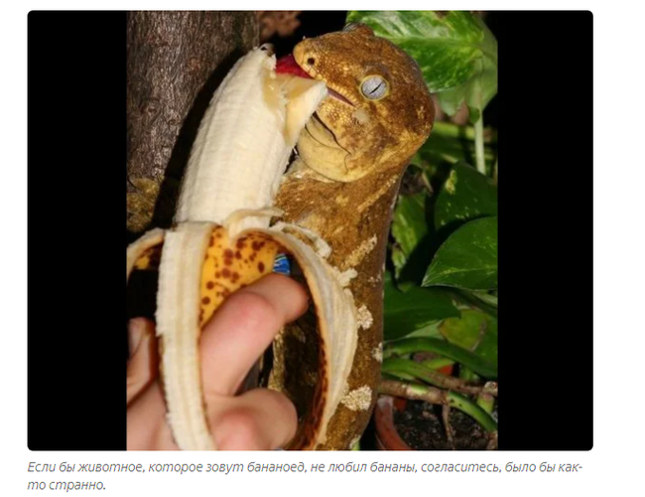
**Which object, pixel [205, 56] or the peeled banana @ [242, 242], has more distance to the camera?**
pixel [205, 56]

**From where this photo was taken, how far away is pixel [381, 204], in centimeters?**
49.5 cm

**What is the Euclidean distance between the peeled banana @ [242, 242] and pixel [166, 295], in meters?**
0.042 m

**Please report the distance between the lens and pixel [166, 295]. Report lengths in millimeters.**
322 mm

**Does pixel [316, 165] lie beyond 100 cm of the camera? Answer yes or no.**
no

